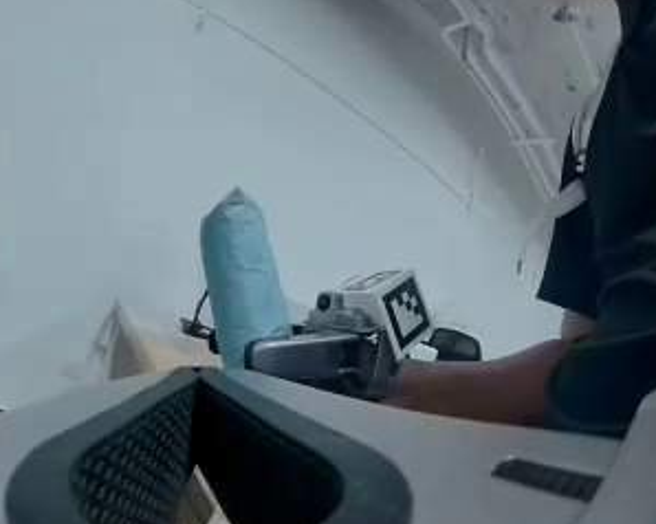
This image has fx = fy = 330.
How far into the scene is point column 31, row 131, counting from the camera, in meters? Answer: I'd say 0.827 m.
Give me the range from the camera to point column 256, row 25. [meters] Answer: 1.383 m.
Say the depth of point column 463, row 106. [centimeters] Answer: Close to 271.0 cm.
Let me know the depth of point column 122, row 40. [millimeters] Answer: Depth: 982 mm.
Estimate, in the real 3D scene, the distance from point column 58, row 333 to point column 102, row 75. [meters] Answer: My estimate is 1.102 m.
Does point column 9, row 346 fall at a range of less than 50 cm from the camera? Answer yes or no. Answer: no
